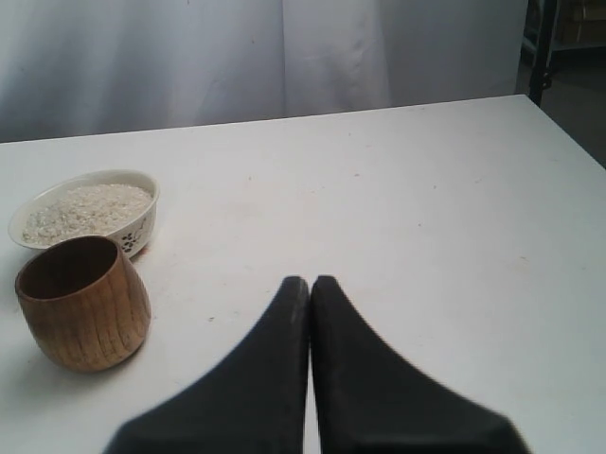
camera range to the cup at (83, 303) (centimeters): 29
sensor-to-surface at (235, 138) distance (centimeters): 64
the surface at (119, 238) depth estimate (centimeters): 39
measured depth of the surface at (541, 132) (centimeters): 57
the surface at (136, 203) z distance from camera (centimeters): 43
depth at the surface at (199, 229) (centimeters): 47
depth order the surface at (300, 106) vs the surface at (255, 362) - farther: surface at (300, 106)
